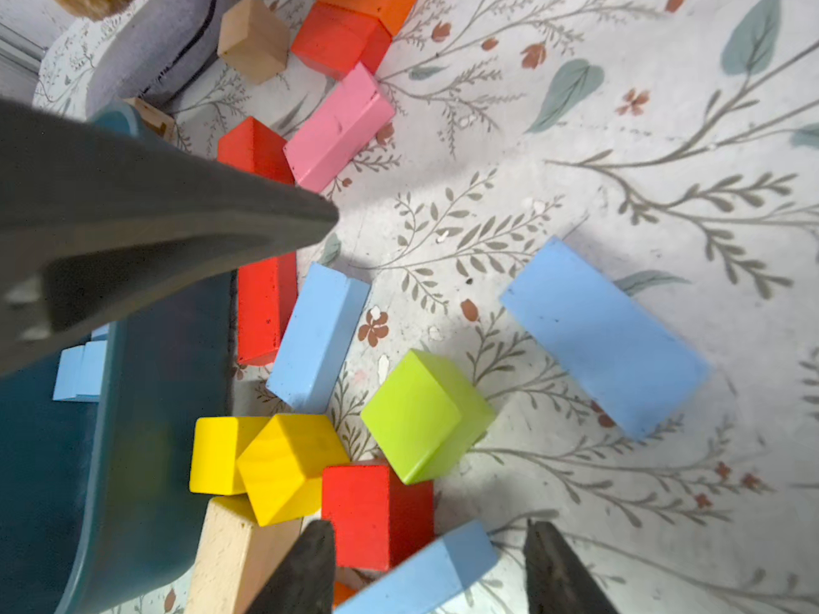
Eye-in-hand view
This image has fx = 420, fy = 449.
**To point the jaws dead-on at the blue building blocks at x=604, y=337, how much should they move horizontally and vertically in the gripper's own frame? I need it in m. Format: JSON Count right and down as positive.**
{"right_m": 0.052, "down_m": -0.023}

**What is the current distance between the fingertips and the teal tray at x=17, y=512? I need it in m. Format: JSON**
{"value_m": 0.294}

**How far in front of the end effector tip, along its axis, is the blue building blocks at x=604, y=337? I need it in m. Format: JSON**
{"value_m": 0.050}

